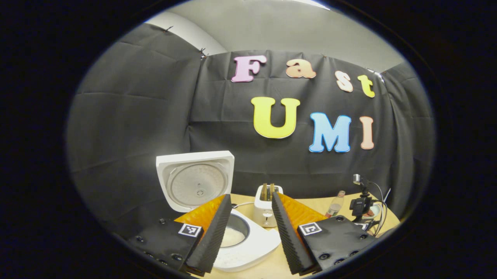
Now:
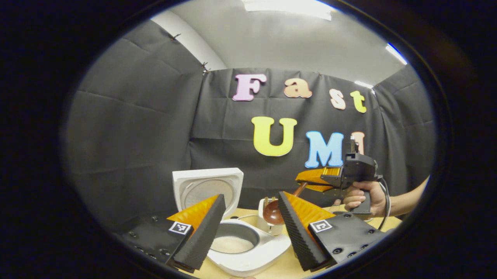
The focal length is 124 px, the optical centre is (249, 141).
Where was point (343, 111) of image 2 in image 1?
[350, 93]
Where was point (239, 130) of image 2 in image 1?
[239, 111]
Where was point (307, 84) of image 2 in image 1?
[311, 64]
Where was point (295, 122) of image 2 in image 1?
[298, 103]
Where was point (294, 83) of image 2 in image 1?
[296, 63]
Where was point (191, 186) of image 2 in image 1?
[175, 171]
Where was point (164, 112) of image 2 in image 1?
[160, 99]
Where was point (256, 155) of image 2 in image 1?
[256, 137]
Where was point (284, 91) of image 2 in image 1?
[285, 71]
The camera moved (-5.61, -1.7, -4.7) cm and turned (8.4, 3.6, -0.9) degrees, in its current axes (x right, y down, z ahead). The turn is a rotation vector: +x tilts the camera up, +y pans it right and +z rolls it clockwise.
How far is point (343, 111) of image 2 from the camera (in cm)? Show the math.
Match in image 1: (350, 93)
Lens distortion: too large to triangulate
Depth by eye ~ 89.3 cm
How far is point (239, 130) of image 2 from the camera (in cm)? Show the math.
Match in image 1: (239, 111)
Lens distortion: too large to triangulate
Depth by eye ~ 97.6 cm
